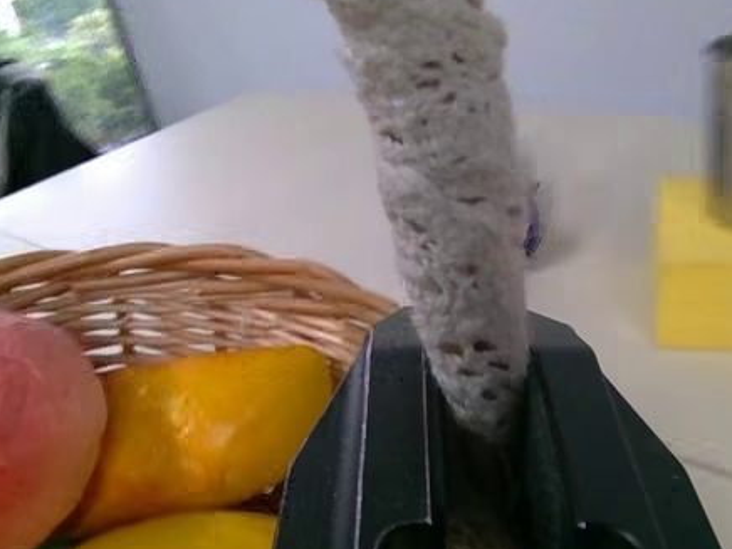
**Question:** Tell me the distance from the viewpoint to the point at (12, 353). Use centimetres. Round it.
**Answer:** Roughly 17 cm from the viewpoint.

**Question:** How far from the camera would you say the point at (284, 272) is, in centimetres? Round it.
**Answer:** Close to 22 cm.

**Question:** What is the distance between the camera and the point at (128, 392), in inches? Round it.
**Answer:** It's about 8 in away.

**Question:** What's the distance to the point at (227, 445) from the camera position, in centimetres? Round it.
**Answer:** Depth: 19 cm.

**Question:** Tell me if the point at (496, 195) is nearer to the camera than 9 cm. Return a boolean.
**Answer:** True

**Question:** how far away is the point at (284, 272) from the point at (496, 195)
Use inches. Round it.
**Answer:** Straight line: 6 in.

